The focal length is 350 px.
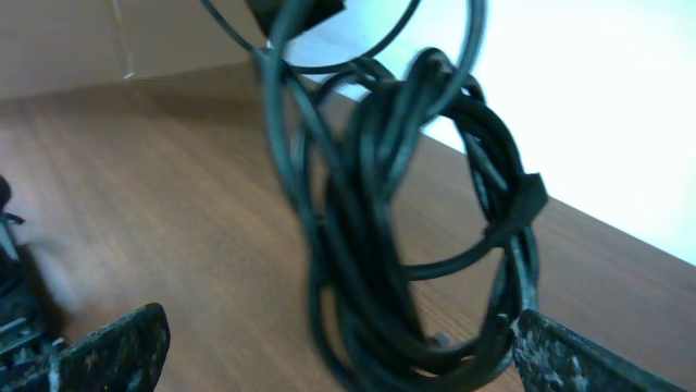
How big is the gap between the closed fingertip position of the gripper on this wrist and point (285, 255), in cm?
40.2

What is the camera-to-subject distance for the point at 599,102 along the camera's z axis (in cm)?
57.8

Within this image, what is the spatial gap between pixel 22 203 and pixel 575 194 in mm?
911

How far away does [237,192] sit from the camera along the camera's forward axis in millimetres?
581

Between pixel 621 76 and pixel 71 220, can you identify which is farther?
pixel 621 76

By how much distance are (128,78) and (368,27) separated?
1.995 ft

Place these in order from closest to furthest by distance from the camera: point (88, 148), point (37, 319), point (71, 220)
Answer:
point (37, 319), point (71, 220), point (88, 148)

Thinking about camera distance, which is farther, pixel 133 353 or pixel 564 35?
pixel 564 35

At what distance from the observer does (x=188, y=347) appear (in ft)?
1.209

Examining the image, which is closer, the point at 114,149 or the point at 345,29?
the point at 114,149

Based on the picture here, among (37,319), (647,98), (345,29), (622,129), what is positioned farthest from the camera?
(345,29)

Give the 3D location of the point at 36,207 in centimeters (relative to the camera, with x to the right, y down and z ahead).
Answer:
(-44.3, 1.7, 50.2)

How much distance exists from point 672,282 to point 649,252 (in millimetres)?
65

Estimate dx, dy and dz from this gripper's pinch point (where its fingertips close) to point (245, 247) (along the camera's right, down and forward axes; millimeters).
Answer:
(-138, 37, 393)

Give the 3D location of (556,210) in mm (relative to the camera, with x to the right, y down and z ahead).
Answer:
(391, 28, 648)

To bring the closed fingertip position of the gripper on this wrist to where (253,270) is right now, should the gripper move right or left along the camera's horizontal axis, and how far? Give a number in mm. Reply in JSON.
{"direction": "left", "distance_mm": 118}

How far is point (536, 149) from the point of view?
674 mm

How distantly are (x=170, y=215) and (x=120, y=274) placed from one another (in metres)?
0.116

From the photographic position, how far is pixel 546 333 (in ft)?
0.264

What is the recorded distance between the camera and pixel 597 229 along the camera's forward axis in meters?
0.620

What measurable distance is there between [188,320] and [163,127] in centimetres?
46.8

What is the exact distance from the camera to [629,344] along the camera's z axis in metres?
0.435

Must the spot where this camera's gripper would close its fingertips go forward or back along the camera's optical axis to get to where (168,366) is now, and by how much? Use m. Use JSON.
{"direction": "forward", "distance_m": 0.257}

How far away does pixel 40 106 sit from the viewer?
72.9 centimetres

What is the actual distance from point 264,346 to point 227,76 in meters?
0.807

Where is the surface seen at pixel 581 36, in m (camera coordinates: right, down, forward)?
(0.381, -0.256, 0.563)

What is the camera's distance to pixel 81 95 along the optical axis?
2.589ft
